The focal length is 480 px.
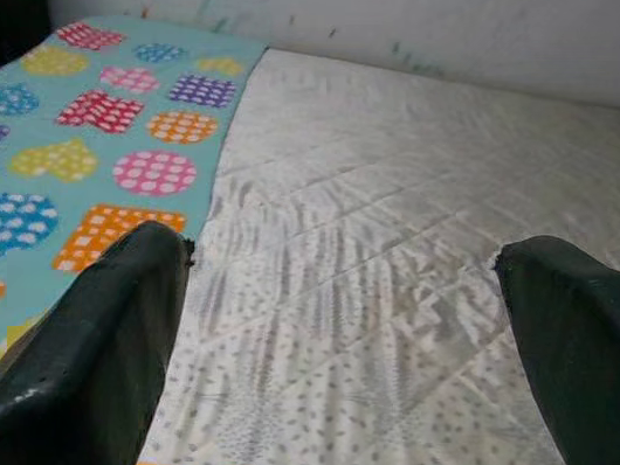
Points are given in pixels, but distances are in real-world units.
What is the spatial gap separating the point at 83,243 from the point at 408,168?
0.559m

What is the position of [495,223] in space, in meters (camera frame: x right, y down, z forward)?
(0.301, -0.014, 0.775)

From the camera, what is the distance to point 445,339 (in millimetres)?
556

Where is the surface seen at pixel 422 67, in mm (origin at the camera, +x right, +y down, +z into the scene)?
(318, -465, 1339)

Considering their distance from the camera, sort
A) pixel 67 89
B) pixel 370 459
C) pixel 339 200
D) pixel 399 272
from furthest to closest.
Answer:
pixel 67 89 → pixel 339 200 → pixel 399 272 → pixel 370 459

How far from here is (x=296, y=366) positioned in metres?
0.494

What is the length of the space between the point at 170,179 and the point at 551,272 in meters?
0.702

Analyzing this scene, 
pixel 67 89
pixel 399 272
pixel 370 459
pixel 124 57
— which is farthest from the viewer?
pixel 124 57

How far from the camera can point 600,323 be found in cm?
6.9

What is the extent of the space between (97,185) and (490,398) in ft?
1.917

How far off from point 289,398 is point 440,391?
0.159m

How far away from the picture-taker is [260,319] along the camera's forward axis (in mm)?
536

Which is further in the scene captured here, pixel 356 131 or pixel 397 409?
pixel 356 131

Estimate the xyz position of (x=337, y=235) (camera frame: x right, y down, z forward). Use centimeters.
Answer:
(3.9, 0.4, 68.1)

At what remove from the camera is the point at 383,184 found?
0.815 m

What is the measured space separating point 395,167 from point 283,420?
0.546m

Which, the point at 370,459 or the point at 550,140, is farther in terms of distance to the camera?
the point at 550,140

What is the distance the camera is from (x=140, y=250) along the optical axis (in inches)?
3.24

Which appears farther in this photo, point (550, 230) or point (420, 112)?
point (420, 112)

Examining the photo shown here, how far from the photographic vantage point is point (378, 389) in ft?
1.599

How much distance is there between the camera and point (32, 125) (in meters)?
0.784

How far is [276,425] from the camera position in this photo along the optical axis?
44.0 centimetres

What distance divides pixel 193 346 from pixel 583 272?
18.15 inches
